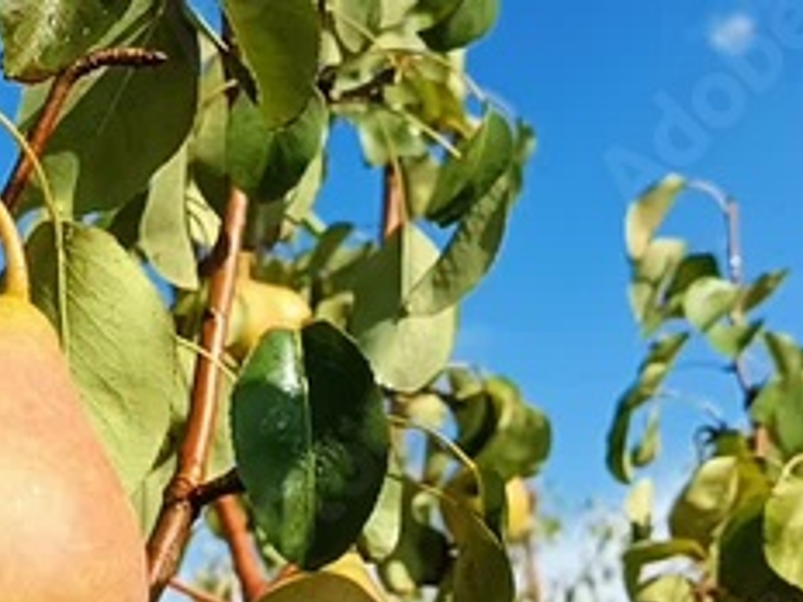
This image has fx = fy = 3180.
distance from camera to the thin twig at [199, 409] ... 84.6 centimeters
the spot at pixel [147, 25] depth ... 74.3 centimeters
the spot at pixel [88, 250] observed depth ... 69.2 centimeters
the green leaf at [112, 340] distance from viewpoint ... 69.4 centimeters
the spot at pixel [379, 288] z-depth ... 103.7 centimeters
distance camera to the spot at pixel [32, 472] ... 55.4 centimeters
